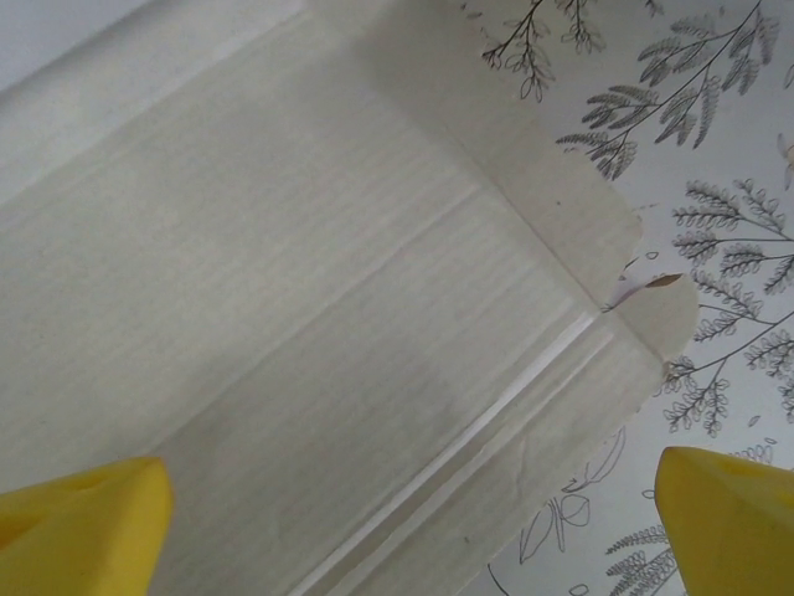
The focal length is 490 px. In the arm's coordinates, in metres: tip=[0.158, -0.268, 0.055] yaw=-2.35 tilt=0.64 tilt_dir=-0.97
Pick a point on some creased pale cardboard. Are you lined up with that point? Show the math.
Creased pale cardboard: at (323, 323)
Where the gripper would land if lowered vertically: (388, 448)
Offset right in the picture ≈ -0.018 m
Offset up in the picture ≈ 0.034 m
Picture right, in the arm's axes = (cos(yaw), sin(yaw)) = (cos(-2.35), sin(-2.35)) = (-0.703, -0.711)
Picture up, in the arm's axes = (-sin(yaw), cos(yaw)) = (0.711, -0.703)
Move = offset right × picture right + offset up × picture up = -0.018 × (-0.703, -0.711) + 0.034 × (0.711, -0.703) = (0.037, -0.011) m
New position = tip + move = (0.158, -0.268) + (0.037, -0.011) = (0.195, -0.279) m
Distance to move = √(0.037² + (-0.011)²) = 0.039 m
Lined up (within 0.02 m)? 0.039 ≥ 0.02, so no
